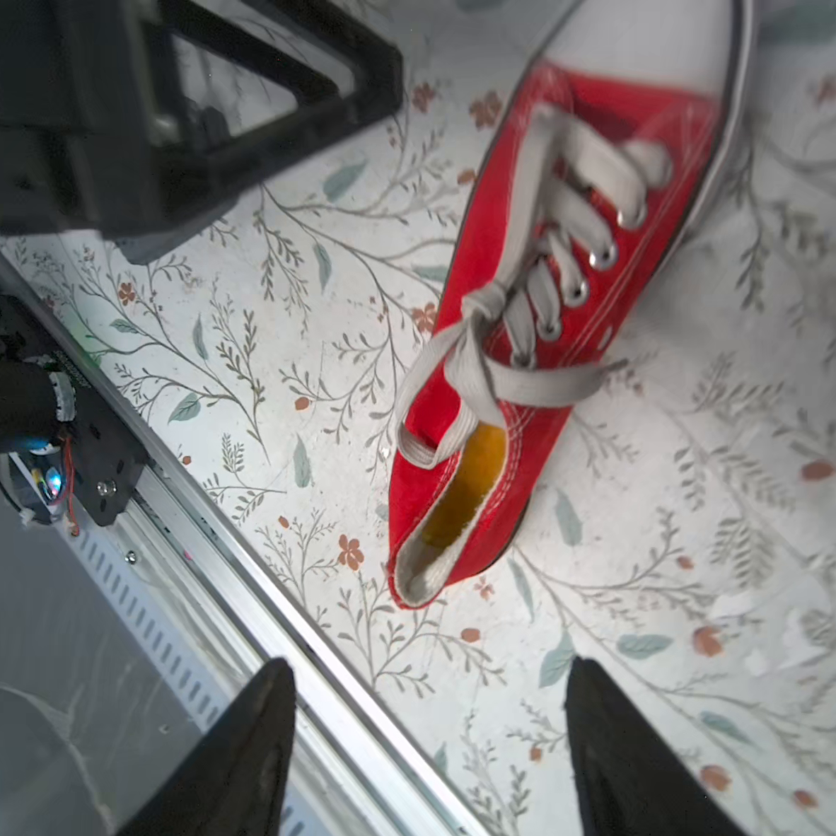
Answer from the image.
The yellow fuzzy insole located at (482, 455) is, relative to the gripper in this image, on the right.
With respect to the red canvas shoe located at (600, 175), the fingertips show up on the left side of the frame.
Considering only the image's vertical axis, the way the red canvas shoe lies from the yellow fuzzy insole is up.
